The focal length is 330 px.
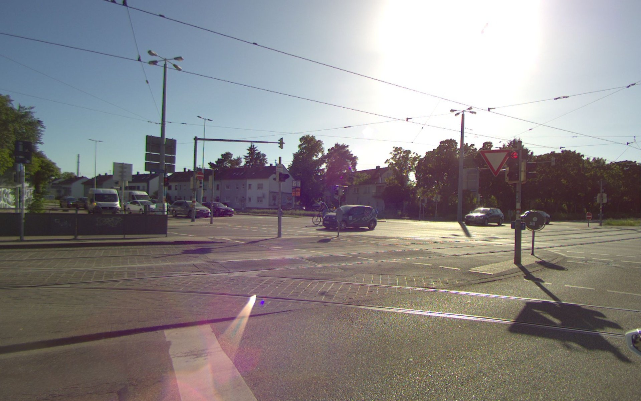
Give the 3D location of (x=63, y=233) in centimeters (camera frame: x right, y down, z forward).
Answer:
(-878, 98, 1111)

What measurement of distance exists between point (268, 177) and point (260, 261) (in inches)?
2431

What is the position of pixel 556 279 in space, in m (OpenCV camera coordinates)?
(5.20, 1.65, 7.32)

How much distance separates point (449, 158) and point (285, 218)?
38.7m

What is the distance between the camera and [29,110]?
1569 inches

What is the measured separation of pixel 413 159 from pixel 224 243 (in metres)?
57.6

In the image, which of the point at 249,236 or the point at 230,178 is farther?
the point at 230,178

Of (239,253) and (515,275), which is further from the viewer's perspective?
(239,253)

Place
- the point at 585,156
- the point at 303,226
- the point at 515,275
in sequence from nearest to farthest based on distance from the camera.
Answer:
the point at 515,275 → the point at 303,226 → the point at 585,156

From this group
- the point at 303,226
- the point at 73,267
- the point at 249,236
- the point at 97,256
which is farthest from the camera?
the point at 303,226

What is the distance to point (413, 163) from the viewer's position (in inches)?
2584

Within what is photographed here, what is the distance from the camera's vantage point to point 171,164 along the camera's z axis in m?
27.0

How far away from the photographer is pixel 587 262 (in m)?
9.56

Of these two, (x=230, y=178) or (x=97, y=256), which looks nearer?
(x=97, y=256)

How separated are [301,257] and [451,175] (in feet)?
172

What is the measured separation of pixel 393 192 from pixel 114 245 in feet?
148

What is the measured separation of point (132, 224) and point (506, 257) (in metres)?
12.9

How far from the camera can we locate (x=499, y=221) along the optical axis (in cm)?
2997

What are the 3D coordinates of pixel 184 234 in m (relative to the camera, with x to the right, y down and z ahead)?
(-6.09, 1.33, 14.42)

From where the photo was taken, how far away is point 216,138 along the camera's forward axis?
25.1 metres

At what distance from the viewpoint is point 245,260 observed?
8525 millimetres

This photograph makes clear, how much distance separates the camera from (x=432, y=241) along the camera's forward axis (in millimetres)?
14417

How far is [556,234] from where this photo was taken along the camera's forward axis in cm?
1964
